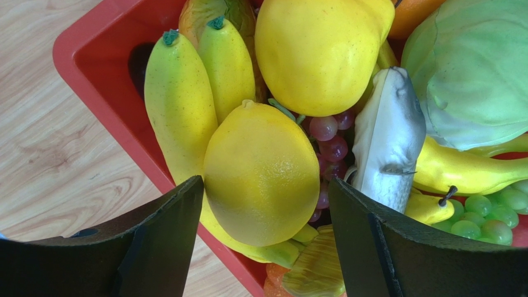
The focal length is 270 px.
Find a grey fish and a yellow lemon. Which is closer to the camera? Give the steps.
Grey fish: at (389, 138), depth ≈ 15.0 cm
Yellow lemon: at (321, 36), depth ≈ 12.2 cm
Depths: 12.2 < 15.0
Answer: yellow lemon
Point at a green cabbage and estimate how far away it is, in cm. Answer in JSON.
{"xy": [464, 58], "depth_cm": 13.9}
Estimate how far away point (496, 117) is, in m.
0.144
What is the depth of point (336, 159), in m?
0.177
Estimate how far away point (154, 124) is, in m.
0.137
